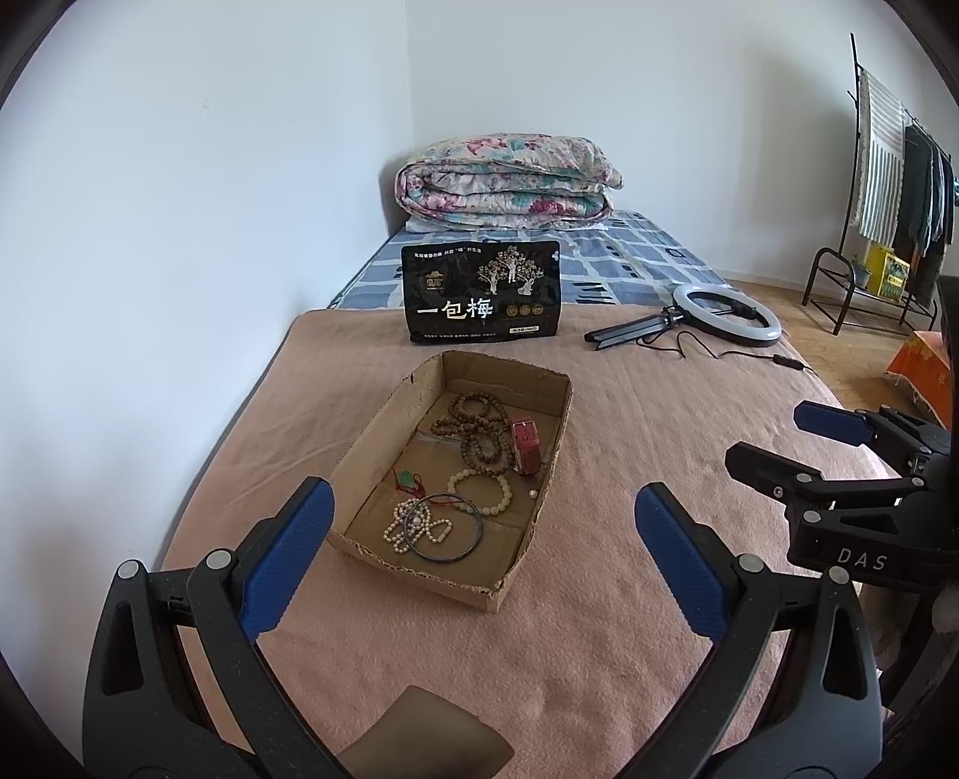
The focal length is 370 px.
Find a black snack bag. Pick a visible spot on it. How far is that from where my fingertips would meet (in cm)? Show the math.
Where the fingertips would meet: at (480, 474), depth ≈ 13.1 cm
Black snack bag: at (464, 290), depth ≈ 53.3 cm
Forward = object depth − fingertip depth = 53.3 − 13.1 = 40.2 cm
Right of the fingertips ≈ -2.3 cm
Down from the fingertips ≈ -16.3 cm
Straight-line distance = √(forward² + right² + down²) = √(40.2² + (-2.3)² + (-16.3)²) = 43.4 cm
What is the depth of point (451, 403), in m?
0.440
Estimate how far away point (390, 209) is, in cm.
115.7
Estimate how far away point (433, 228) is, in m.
1.142
